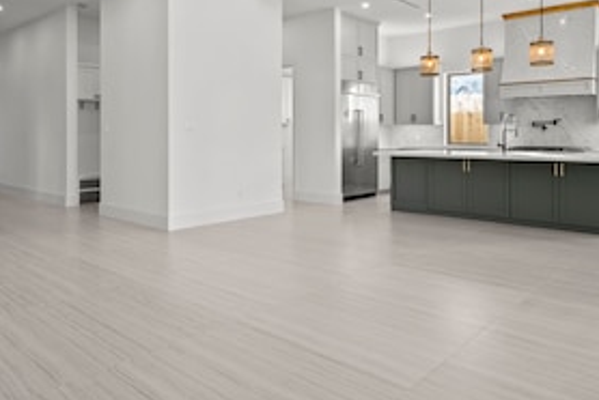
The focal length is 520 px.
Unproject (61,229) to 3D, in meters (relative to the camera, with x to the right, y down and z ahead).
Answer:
(-2.89, 0.32, 6.18)

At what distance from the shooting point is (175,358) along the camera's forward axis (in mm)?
2676

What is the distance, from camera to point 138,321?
3.19m

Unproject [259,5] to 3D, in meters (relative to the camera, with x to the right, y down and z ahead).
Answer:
(-0.58, -2.79, 7.07)

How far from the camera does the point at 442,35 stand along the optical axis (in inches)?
392

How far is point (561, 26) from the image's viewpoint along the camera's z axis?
774 centimetres

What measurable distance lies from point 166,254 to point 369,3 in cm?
538

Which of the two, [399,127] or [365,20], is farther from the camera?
[399,127]

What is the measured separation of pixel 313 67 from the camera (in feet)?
28.2

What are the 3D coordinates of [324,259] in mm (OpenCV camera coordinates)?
(205, 508, 4817)

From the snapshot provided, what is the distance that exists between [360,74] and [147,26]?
4.09 metres

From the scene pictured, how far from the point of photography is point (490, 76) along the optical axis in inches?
371

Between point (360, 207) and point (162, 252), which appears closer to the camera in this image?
point (162, 252)

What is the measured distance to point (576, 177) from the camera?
612cm

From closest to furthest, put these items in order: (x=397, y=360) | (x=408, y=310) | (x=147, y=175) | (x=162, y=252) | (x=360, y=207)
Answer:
(x=397, y=360) → (x=408, y=310) → (x=162, y=252) → (x=147, y=175) → (x=360, y=207)

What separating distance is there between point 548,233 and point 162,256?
14.1ft

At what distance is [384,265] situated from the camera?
15.0 ft

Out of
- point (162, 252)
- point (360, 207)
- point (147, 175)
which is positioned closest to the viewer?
point (162, 252)

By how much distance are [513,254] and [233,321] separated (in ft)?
9.86

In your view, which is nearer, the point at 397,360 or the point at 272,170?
the point at 397,360

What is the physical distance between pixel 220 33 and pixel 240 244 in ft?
9.58

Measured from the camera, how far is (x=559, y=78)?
25.3ft

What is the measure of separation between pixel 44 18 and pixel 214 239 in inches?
218
